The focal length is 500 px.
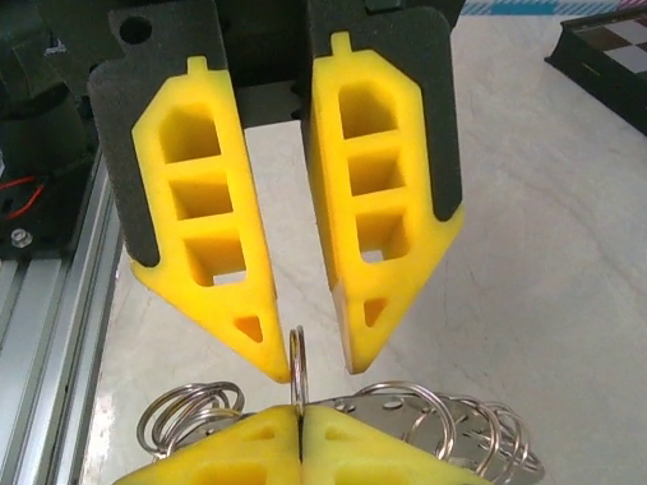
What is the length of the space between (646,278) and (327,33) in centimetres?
36.2

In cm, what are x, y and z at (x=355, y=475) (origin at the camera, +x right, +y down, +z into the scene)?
(0.4, 3.3, 7.1)

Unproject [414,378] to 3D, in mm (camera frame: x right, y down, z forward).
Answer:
(54, 82, 304)

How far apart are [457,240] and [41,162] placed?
1.030ft

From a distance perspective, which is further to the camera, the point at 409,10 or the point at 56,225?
the point at 56,225

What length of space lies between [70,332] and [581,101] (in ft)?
1.65

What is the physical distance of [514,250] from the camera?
37.7 cm

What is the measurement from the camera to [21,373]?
28.6 cm

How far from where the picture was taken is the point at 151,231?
0.09 meters

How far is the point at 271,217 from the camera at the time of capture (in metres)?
0.38

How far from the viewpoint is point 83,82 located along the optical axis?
11.7cm

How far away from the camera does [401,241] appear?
0.345 ft

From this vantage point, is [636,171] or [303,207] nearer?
[303,207]

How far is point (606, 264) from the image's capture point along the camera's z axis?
0.37 metres

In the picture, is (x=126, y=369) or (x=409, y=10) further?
(x=126, y=369)

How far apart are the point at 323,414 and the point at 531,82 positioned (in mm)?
526

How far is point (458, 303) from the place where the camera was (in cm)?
34.3
